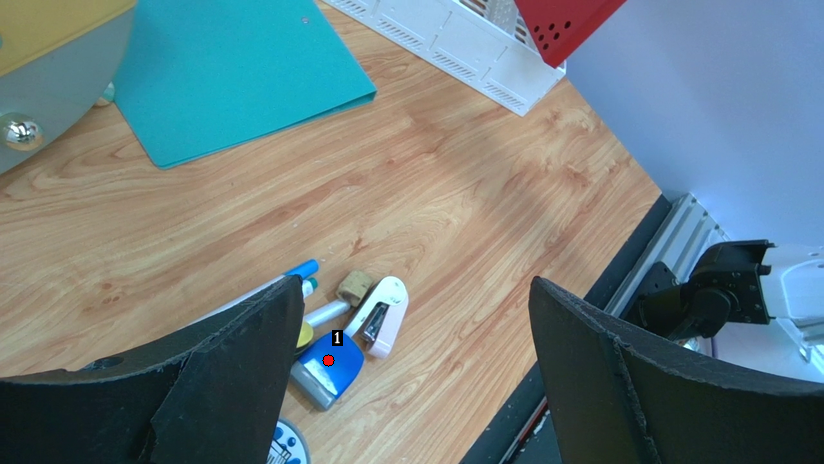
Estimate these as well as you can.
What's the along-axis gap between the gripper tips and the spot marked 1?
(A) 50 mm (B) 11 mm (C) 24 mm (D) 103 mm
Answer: (A) 50 mm
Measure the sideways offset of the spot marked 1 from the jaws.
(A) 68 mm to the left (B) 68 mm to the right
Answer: (A) 68 mm to the left
